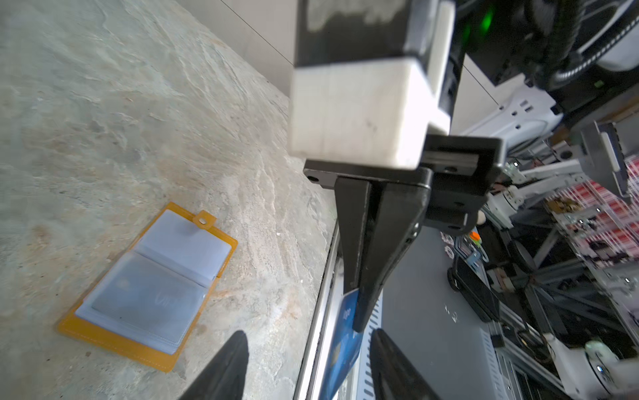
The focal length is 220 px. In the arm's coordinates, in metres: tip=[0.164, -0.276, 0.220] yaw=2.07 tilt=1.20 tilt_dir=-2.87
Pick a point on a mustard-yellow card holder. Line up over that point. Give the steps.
Mustard-yellow card holder: pixel (152, 287)
Where the gripper would land: (204, 380)
Error right in the image ≈ -0.077 m
Error up in the image ≈ 0.075 m
Image right, in the arm's axes = (cos(yaw), sin(yaw)) = (cos(2.07), sin(2.07)) = (-0.479, 0.878)
Image up, in the arm's axes = (-sin(yaw), cos(yaw)) = (-0.878, -0.479)
Move = error right × image right + error up × image up = -0.077 × (-0.479, 0.878) + 0.075 × (-0.878, -0.479) = (-0.029, -0.104) m
Goal = tip + move = (0.164, -0.276) + (-0.029, -0.104) = (0.135, -0.380) m
Length of the move = √((-0.029)² + (-0.104)²) = 0.108 m
Lined up before the move (within 0.02 m)? 0.108 ≥ 0.02, so no
